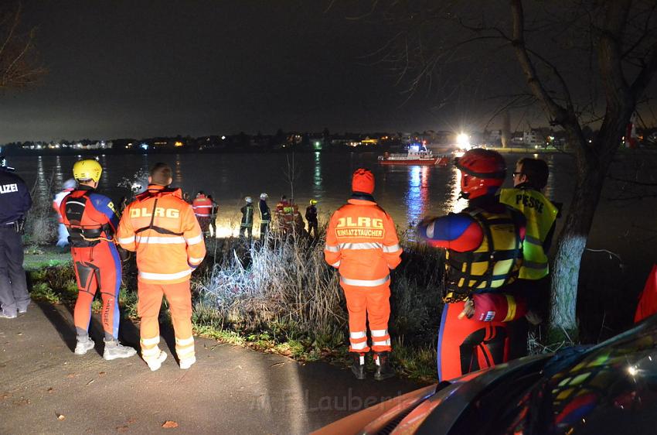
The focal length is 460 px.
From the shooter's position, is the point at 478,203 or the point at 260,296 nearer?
the point at 478,203

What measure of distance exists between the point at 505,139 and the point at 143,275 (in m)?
6.04

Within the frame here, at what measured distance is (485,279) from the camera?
289 centimetres

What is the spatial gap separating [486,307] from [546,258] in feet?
4.06

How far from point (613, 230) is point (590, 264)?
640 centimetres

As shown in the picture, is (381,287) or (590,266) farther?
(590,266)

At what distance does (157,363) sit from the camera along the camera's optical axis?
4215 millimetres

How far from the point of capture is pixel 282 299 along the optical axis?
18.7ft

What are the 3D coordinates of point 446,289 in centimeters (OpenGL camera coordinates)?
(77, -47, -304)

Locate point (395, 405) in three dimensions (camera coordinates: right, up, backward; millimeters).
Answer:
(319, -896, -2211)

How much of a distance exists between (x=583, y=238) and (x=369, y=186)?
2.71m

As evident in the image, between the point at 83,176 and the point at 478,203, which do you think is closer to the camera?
the point at 478,203

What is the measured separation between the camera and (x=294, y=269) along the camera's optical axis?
6180 millimetres

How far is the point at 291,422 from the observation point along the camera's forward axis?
11.3 feet

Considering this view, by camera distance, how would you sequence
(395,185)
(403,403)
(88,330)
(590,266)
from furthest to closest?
(395,185)
(590,266)
(88,330)
(403,403)

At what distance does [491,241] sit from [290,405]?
2066 millimetres

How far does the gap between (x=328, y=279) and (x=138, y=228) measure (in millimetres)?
2836

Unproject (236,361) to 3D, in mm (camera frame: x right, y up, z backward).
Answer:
(-879, -1384, -4441)

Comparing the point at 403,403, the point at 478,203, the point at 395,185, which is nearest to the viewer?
the point at 403,403

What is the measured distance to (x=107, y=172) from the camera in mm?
64000

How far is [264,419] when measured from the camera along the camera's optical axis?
11.4ft

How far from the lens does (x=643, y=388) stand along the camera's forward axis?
157 cm

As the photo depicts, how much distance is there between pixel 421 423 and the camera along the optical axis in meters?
1.84
